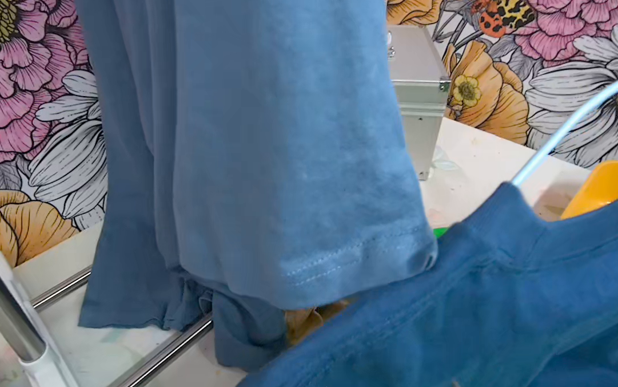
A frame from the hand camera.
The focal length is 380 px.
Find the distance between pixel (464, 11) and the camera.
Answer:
77.2 centimetres.
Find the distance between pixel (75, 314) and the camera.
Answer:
44.4 centimetres.
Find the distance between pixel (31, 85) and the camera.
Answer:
44.6 centimetres.
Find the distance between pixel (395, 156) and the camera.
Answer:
15.9 centimetres.
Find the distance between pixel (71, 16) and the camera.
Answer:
45.1 centimetres.
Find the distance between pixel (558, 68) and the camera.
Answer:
70.8 centimetres.
